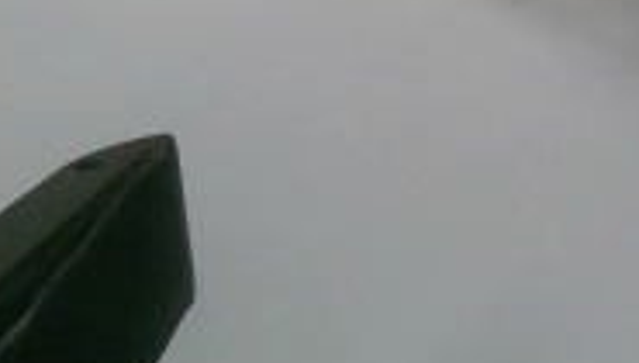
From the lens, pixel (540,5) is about 36.3 centimetres away.
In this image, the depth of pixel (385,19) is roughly 35.0 centimetres.
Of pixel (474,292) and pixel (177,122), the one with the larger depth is pixel (177,122).
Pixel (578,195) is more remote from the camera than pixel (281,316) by 3.5 centimetres.
